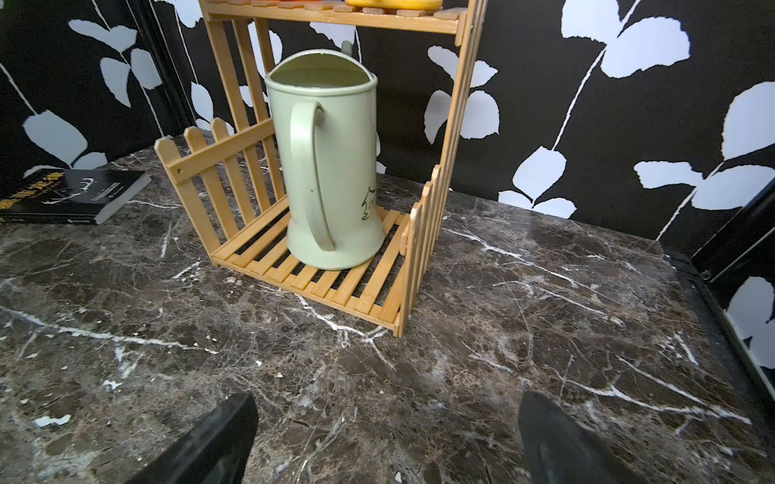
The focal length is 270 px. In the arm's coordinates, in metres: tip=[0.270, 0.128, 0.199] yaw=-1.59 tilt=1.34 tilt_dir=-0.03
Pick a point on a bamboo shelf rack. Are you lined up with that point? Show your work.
Bamboo shelf rack: pixel (243, 240)
Where the gripper would land, going straight down: below the image
Gap right in the image: about -0.206 m
Gap up in the image: about 0.278 m
Image right, in the arm's axes = (cos(yaw), sin(yaw)) = (cos(-1.59), sin(-1.59)) = (-0.019, -1.000)
Image up, in the arm's axes = (-sin(yaw), cos(yaw)) = (1.000, -0.019)
Move = gap right * image right + gap up * image up = -0.206 * (-0.019, -1.000) + 0.278 * (1.000, -0.019) = (0.282, 0.201) m
New position = tip + move = (0.270, 0.128) + (0.282, 0.201) = (0.552, 0.329) m
Distance to move = sqrt(0.282^2 + 0.201^2) = 0.346 m
Lined up (within 0.02 m)? 0.346 >= 0.02, so no
